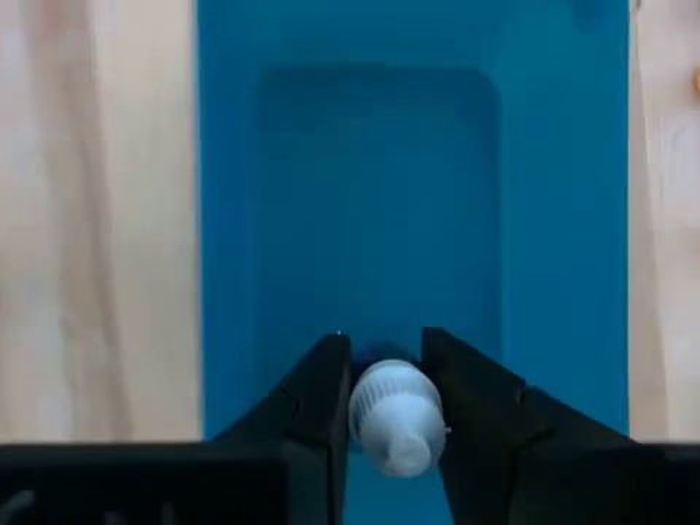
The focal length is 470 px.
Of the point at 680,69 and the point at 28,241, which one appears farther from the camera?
the point at 680,69

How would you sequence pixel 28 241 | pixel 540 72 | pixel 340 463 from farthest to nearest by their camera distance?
pixel 540 72 → pixel 28 241 → pixel 340 463

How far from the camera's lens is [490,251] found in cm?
20.4

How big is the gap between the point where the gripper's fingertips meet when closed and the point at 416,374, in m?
0.02

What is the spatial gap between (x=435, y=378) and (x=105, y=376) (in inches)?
5.80

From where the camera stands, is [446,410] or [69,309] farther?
[69,309]

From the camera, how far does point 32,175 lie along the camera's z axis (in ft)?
0.59

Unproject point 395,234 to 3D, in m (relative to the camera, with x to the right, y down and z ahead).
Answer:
(0.019, -0.012, 0.197)

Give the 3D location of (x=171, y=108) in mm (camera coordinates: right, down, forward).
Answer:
(-71, -61, 186)

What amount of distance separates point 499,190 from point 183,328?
14.4cm

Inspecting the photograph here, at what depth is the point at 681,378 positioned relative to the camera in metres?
0.22

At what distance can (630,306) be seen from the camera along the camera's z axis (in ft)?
0.70

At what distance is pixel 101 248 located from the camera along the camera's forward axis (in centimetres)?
18.2

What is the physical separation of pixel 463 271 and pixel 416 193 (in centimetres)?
3.9

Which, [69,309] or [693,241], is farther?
[693,241]

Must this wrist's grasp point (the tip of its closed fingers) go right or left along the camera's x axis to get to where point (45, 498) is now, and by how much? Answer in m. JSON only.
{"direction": "left", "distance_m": 0.031}

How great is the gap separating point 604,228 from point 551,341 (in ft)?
0.18

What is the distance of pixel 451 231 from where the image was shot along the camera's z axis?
20.1cm

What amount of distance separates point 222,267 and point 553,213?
0.469 ft

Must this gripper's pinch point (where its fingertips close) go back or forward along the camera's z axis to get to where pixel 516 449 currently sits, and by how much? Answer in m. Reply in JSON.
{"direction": "back", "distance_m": 0.049}

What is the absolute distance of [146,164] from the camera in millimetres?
185

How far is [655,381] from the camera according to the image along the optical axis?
0.712ft

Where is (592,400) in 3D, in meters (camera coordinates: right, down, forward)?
(0.108, 0.061, 0.211)

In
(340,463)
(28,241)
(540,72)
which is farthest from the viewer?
(540,72)

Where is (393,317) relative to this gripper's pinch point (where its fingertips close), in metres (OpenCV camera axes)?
(0.010, 0.004, 0.088)

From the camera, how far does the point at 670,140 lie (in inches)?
8.53

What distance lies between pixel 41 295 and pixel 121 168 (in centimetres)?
5.8
